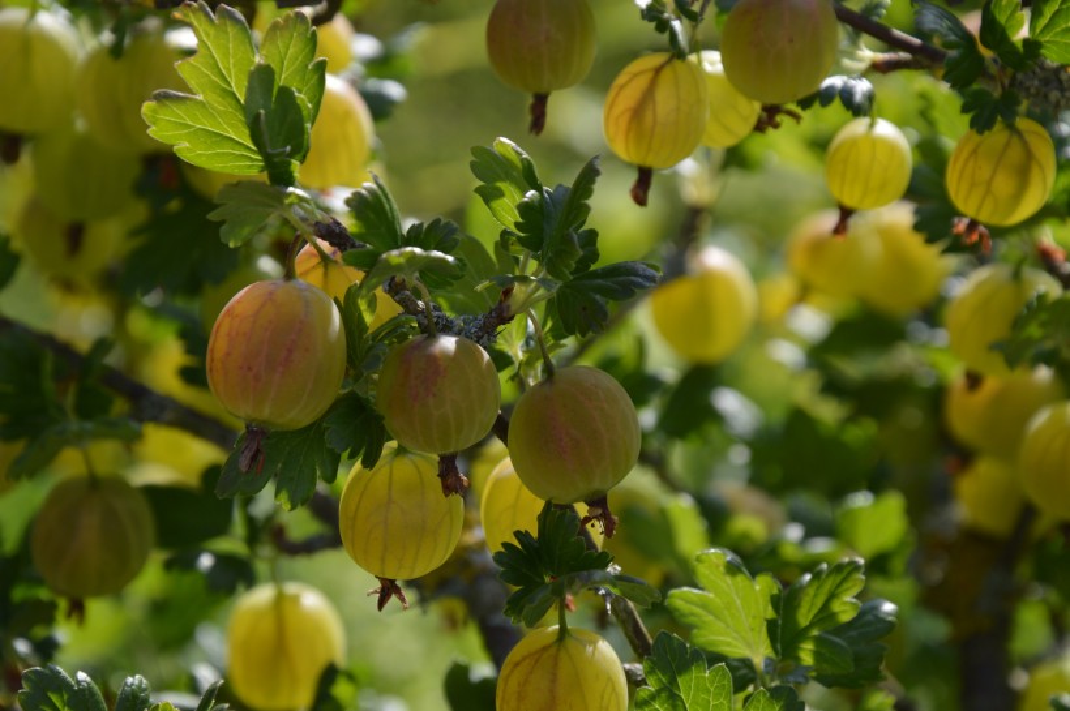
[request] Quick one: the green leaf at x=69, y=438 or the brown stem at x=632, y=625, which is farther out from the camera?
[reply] green leaf
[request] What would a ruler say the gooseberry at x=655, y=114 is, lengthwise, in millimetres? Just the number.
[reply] 23
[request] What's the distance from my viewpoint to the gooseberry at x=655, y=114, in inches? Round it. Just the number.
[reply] 12
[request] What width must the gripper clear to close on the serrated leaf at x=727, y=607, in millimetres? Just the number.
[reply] 19
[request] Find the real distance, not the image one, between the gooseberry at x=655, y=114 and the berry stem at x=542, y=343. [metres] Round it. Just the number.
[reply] 0.05
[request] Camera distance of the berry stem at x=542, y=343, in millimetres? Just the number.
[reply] 263
